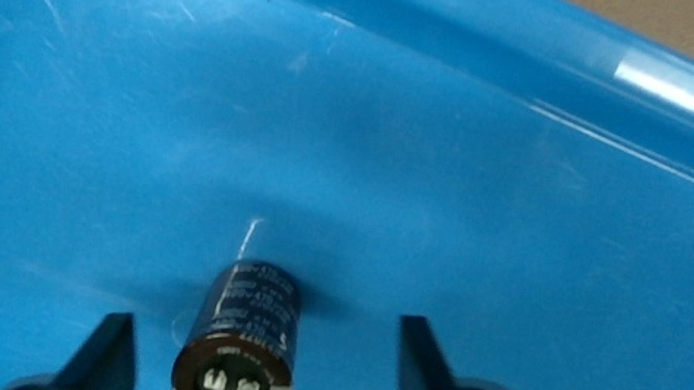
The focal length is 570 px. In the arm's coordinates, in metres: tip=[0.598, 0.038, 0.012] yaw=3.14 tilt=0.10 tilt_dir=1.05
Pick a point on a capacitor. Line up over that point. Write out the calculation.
Capacitor: at (240, 358)
Spot straight below the gripper: (265, 357)
Gap right in the image ≈ -0.003 m
Gap up in the image ≈ 0.014 m
Image right, in the arm's axes = (cos(yaw), sin(yaw)) = (cos(3.14), sin(3.14)) = (-1.000, 0.002)
Image up, in the arm's axes = (-sin(yaw), cos(yaw)) = (-0.002, -1.000)
Move = gap right × image right + gap up × image up = -0.003 × (-1.000, 0.002) + 0.014 × (-0.002, -1.000) = (0.003, -0.014) m
Goal = tip + move = (0.598, 0.038) + (0.003, -0.014) = (0.601, 0.024) m
Distance to move = √(0.003² + (-0.014)²) = 0.014 m
Lined up already (within 0.02 m)? 0.014 < 0.02, so yes
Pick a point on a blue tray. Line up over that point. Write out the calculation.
Blue tray: at (474, 151)
Spot straight below the gripper: (265, 357)
Gap right in the image ≈ 0.062 m
Gap up in the image ≈ 0.057 m
Image right, in the arm's axes = (cos(yaw), sin(yaw)) = (cos(3.14), sin(3.14)) = (-1.000, 0.002)
Image up, in the arm's axes = (-sin(yaw), cos(yaw)) = (-0.002, -1.000)
Move = gap right × image right + gap up × image up = 0.062 × (-1.000, 0.002) + 0.057 × (-0.002, -1.000) = (-0.062, -0.057) m
Goal = tip + move = (0.598, 0.038) + (-0.062, -0.057) = (0.536, -0.019) m
Distance to move = √((-0.062)² + (-0.057)²) = 0.084 m
Lined up already (within 0.02 m)? 0.084 ≥ 0.02, so no
